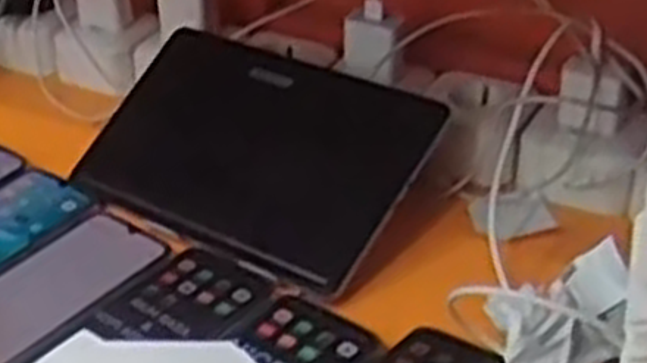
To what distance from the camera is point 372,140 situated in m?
0.839

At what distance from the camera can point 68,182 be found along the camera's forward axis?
0.890 metres

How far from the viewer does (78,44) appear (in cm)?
98.8

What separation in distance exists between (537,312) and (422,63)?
0.332m

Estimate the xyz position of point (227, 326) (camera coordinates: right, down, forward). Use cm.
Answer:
(-6.2, 9.4, 75.2)

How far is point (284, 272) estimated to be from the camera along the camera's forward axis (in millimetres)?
794

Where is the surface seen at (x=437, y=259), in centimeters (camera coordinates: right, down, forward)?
(7.9, 5.5, 84.6)

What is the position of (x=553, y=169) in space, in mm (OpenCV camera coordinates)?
(164, -8, 881)

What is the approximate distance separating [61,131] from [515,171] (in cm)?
36.4

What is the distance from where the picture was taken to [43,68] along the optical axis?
3.417 feet

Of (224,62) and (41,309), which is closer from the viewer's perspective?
(41,309)

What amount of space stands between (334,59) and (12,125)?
279 mm

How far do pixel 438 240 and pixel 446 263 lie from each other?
1.24 inches

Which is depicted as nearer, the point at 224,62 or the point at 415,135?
the point at 415,135

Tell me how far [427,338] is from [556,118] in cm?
22.2

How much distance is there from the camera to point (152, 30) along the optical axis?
3.308 ft

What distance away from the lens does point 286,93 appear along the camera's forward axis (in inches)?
34.95

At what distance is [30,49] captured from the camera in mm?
1046

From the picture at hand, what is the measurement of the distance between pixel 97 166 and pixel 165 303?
0.234 meters

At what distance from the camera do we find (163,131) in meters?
0.944
